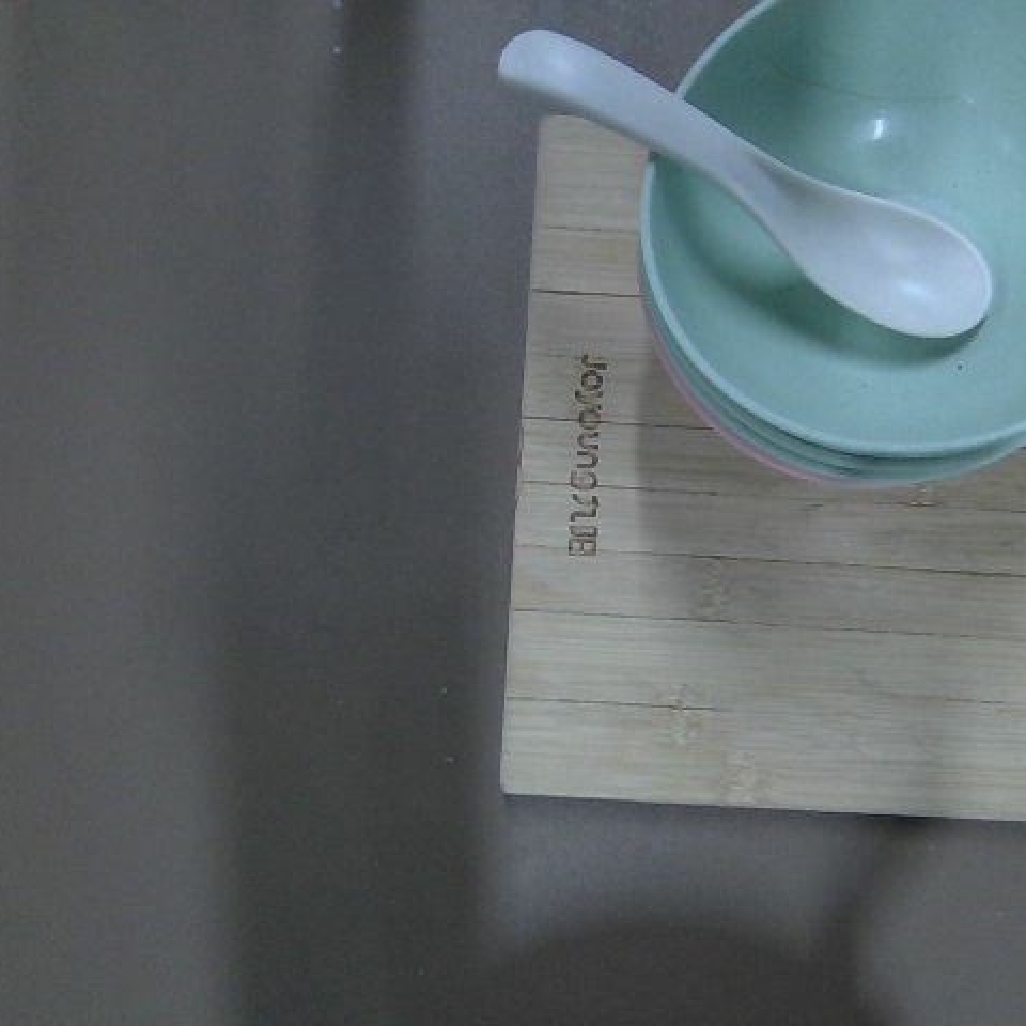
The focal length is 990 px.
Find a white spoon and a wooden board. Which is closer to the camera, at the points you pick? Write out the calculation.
White spoon: at (896, 266), depth: about 28.7 cm
Wooden board: at (757, 635), depth: about 35.0 cm
Depths: 28.7 < 35.0
Closer to the camera: white spoon
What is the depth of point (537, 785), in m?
0.348
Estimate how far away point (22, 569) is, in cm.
35.9
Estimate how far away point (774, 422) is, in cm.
24.7
